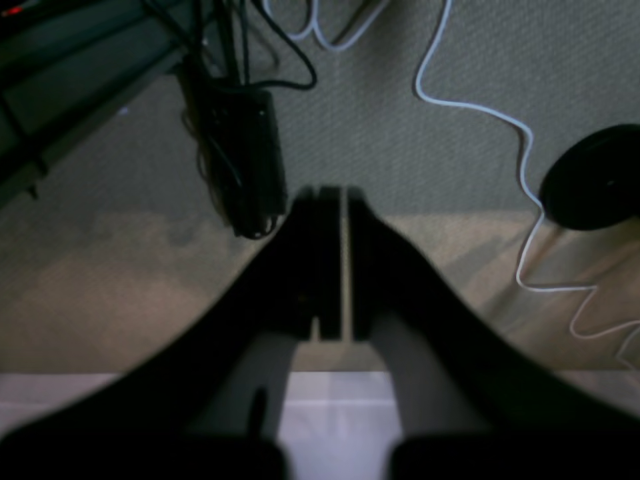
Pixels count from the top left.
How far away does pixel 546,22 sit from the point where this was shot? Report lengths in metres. Roughly 0.460 metres
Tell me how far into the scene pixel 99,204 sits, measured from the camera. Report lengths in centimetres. Roughly 66.8 centimetres
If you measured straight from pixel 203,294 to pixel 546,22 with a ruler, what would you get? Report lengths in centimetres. Roughly 77.0 centimetres
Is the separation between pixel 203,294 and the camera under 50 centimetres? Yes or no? No
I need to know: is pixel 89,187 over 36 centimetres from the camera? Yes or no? Yes
